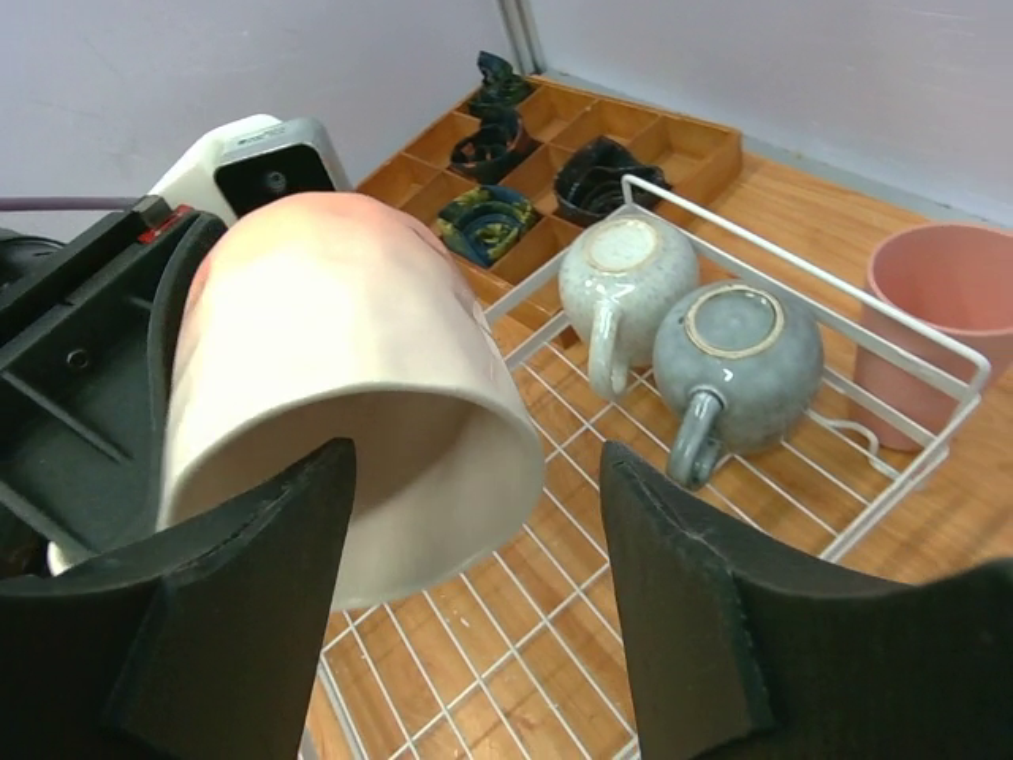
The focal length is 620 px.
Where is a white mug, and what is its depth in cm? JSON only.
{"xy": [336, 323], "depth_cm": 12.7}
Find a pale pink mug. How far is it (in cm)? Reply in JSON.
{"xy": [944, 273], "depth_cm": 36.0}
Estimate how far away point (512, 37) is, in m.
0.838
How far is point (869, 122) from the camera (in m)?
0.530
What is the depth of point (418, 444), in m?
0.179
